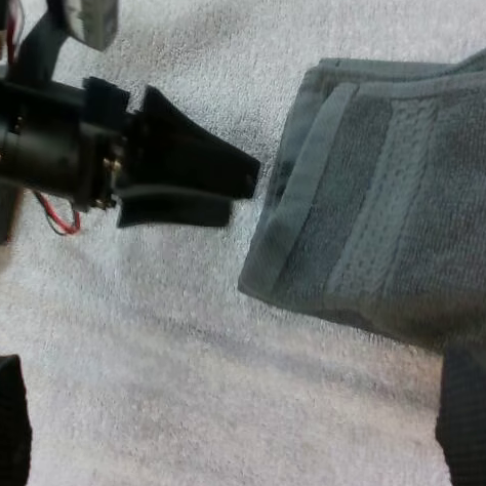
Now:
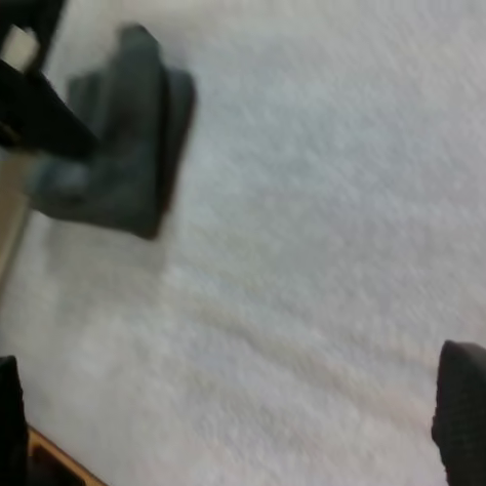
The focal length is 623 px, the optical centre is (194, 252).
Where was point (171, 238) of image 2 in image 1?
[25, 240]
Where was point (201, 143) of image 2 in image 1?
hidden
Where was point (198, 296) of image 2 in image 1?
[57, 297]
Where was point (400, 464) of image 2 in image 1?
[263, 433]
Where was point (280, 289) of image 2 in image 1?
[138, 279]
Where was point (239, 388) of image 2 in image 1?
[106, 383]
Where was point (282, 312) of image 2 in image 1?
[142, 301]
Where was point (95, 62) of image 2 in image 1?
out of view
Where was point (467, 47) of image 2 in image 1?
[288, 28]
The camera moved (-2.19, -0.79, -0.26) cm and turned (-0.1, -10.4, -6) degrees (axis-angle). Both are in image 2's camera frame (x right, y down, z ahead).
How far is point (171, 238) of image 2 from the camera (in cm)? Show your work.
Match in image 1: (25, 240)
Lens distortion: small
Corrected for the turn = (25, 240) rotated by (0.1, 10.4, 6) degrees = (144, 228)
Shift in x = 144 - 171 = -27 px
Pixels from centre = 144 - 194 = -50 px
Depth = (focal length × move right - pixels from centre × move ahead) / shift = (623 × (-2.19) - (-50) × (-0.26)) / (-27) = (-1364.37 - 13) / (-27) = -1377.37 / (-27) = 51.0 cm
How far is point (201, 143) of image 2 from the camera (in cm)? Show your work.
Match in image 1: hidden, so can't triangulate
Estimated depth ≈ 52.5 cm
